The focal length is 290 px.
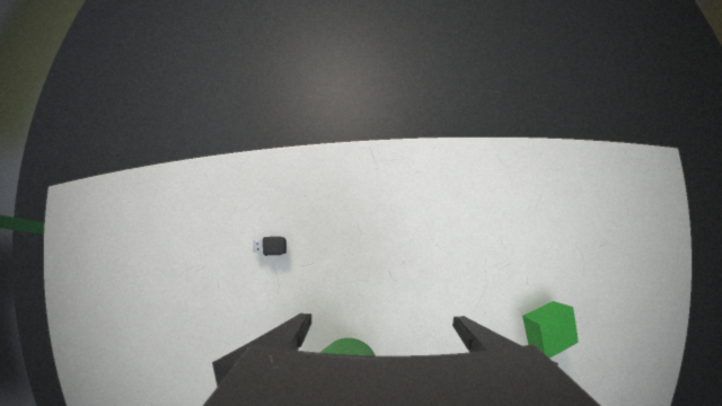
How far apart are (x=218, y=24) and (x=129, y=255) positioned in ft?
6.214

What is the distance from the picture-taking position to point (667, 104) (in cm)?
109.6

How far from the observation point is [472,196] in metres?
0.256

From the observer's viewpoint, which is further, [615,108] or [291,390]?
[615,108]

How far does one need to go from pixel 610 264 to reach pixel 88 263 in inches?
27.57

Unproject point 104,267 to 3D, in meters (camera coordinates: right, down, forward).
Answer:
(-0.372, 0.094, 0.293)

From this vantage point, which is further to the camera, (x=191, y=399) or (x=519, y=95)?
(x=519, y=95)

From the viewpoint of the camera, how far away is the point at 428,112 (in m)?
1.255

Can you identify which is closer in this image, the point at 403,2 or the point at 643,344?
the point at 643,344

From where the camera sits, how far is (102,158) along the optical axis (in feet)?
4.868

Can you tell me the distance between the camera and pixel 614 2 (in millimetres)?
1253

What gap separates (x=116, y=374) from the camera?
26.6 cm

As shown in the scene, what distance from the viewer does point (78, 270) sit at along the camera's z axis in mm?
301

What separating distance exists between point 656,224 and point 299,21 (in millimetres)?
1779

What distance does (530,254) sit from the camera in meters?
0.241

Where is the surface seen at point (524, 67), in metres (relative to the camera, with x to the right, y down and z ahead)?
(0.864, -0.720, 1.242)

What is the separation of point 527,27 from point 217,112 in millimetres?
1847
